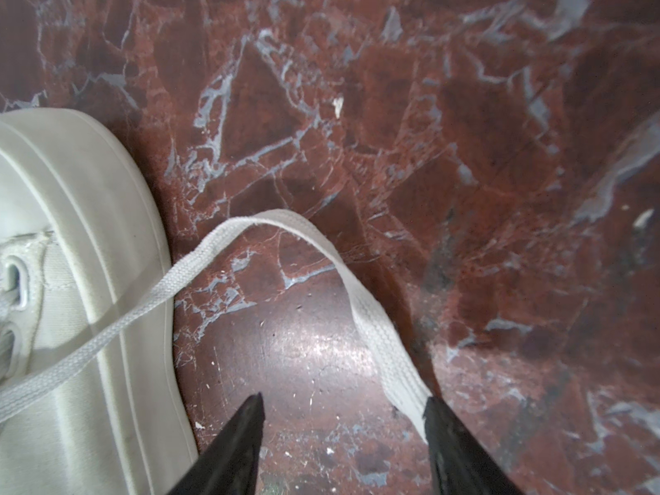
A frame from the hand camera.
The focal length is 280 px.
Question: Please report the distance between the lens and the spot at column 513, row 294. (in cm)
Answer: Approx. 9.7 centimeters.

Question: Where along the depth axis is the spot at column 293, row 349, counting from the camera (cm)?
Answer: Approx. 14.4 centimeters.

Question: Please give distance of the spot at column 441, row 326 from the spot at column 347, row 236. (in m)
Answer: Approx. 0.051 meters.

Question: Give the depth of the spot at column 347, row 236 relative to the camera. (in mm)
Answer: Approx. 117 millimeters.

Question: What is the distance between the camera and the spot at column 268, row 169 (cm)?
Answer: Approx. 12.5 centimeters.

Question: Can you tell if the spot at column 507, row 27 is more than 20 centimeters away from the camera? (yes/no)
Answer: No.

